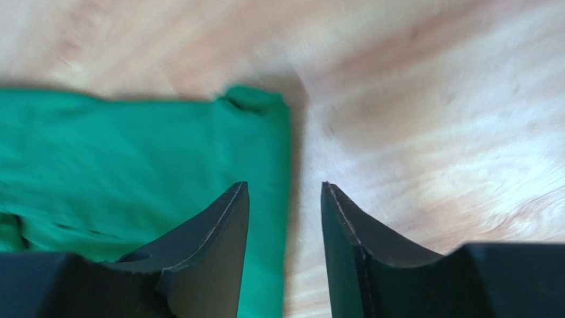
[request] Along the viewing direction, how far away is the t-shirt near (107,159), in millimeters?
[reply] About 257 millimeters.
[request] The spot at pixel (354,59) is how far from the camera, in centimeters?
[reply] About 17.7 centimeters.
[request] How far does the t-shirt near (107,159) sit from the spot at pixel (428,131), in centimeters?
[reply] About 22.1 centimeters.
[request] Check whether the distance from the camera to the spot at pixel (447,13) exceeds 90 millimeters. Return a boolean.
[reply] True
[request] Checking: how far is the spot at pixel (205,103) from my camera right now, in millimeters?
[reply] About 219 millimeters.
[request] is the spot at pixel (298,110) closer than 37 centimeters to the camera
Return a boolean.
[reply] True
